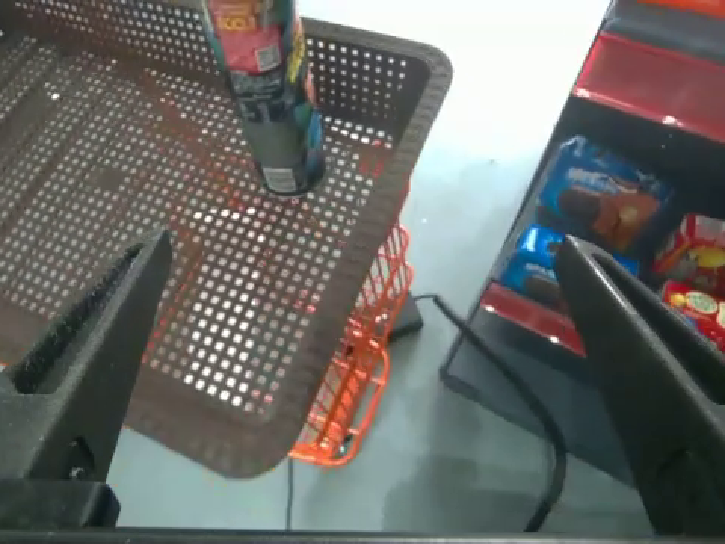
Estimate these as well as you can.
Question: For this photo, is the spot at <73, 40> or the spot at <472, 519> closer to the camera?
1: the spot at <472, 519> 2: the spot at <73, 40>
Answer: 2

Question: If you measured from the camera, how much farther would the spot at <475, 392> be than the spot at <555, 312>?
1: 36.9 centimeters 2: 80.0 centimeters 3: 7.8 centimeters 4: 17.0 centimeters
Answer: 1

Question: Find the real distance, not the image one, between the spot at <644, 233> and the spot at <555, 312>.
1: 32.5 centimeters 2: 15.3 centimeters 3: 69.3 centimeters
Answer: 2

